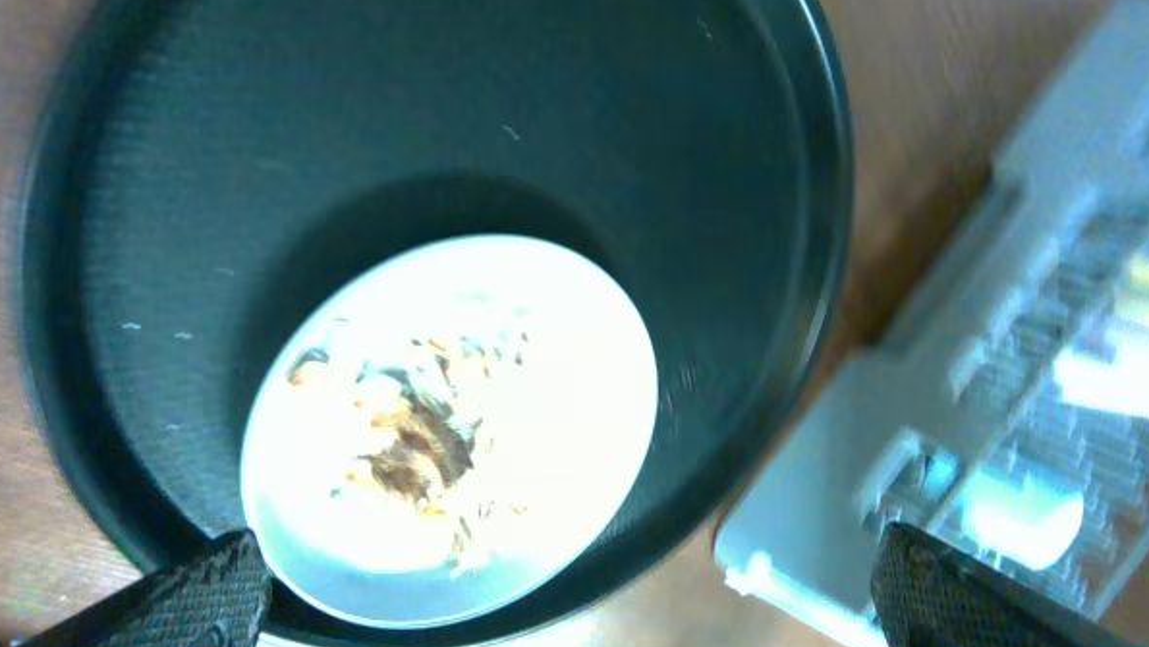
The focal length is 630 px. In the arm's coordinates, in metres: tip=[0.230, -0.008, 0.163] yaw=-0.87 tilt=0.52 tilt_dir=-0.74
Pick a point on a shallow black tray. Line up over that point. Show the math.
Shallow black tray: at (292, 134)
Going straight down, the gripper lands at: (341, 270)
Error right in the picture ≈ -0.011 m
Error up in the picture ≈ 0.049 m
Picture right, in the arm's axes = (cos(yaw), sin(yaw)) = (cos(-0.87), sin(-0.87)) = (0.645, -0.764)
Picture up, in the arm's axes = (-sin(yaw), cos(yaw)) = (0.764, 0.645)
Move = error right * picture right + error up * picture up = -0.011 * (0.645, -0.764) + 0.049 * (0.764, 0.645) = (0.030, 0.040) m
New position = tip + move = (0.230, -0.008) + (0.030, 0.040) = (0.260, 0.032) m
Length of the move = sqrt(0.030^2 + 0.040^2) = 0.050 m
Already lined up (within 0.02 m)? 0.050 >= 0.02, so no
